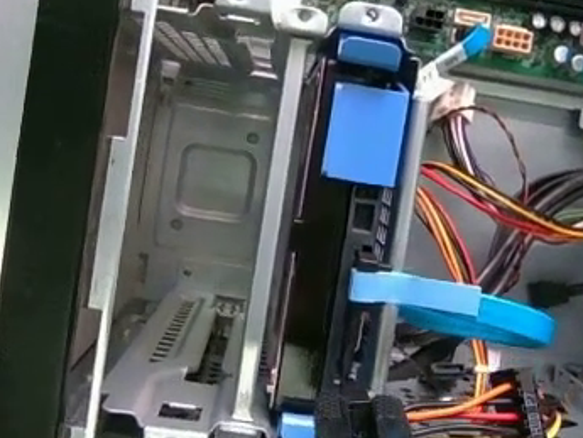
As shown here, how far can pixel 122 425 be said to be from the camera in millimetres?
183

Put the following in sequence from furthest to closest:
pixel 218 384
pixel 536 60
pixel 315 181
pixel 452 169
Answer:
1. pixel 536 60
2. pixel 452 169
3. pixel 218 384
4. pixel 315 181

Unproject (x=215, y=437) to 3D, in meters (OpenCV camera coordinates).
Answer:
(-0.021, 0.061, 0.193)

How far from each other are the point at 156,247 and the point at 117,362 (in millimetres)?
110

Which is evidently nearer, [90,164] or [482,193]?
[90,164]

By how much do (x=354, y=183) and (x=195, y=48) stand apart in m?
0.11

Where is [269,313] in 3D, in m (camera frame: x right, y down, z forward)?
(-0.006, 0.027, 0.193)

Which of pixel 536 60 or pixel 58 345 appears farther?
pixel 536 60

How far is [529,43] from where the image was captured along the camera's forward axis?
307 mm

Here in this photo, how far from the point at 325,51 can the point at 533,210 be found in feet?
0.45

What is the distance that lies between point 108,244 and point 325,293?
0.06 m

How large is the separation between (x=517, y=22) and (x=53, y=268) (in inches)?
9.78

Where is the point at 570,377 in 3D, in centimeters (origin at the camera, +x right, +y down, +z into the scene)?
(13.4, 7.6, 32.0)

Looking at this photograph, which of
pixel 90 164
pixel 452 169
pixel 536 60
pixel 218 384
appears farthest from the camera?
pixel 536 60

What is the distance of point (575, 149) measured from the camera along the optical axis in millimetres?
337

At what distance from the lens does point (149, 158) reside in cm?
33.4

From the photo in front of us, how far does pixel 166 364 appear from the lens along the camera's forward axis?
0.761ft

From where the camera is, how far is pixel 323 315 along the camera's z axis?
191mm

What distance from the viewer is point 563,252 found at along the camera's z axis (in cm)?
34.4

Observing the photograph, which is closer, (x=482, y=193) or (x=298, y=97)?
(x=298, y=97)

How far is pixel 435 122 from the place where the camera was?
325 millimetres

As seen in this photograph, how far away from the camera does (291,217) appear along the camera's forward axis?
190 mm
